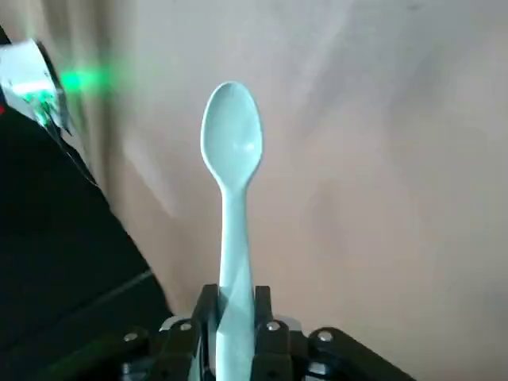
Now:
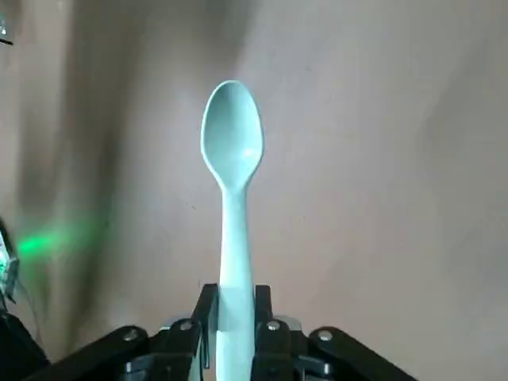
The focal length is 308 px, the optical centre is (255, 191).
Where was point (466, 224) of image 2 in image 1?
out of view
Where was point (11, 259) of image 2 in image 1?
[58, 90]
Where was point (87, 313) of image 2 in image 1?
[113, 143]
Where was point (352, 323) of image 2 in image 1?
[326, 144]
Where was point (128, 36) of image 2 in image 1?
out of view
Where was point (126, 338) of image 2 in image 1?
on the gripper
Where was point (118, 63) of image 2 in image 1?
out of view
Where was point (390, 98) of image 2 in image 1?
out of view
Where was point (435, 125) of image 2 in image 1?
out of view
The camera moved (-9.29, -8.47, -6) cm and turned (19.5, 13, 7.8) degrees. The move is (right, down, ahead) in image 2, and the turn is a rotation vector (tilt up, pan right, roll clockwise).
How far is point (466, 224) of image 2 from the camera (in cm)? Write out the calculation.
Match in image 1: out of view, so can't triangulate
Depth ≈ 22.7 cm
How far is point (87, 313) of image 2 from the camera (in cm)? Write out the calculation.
Match in image 1: (113, 143)
Lens distortion: small
Corrected for the turn = (113, 143) rotated by (-19.5, -13, -7.8) degrees = (14, 279)
Parallax in x = 14 - 87 = -73 px
Pixels from centre = 14 - 255 = -241 px
Depth = (focal length * move right - pixels from centre * move ahead) / parallax = (308 * (-9.29) - (-241) * (-6)) / (-73) = (-2861.32 - 1446) / (-73) = -4307.32 / (-73) = 59.0 cm
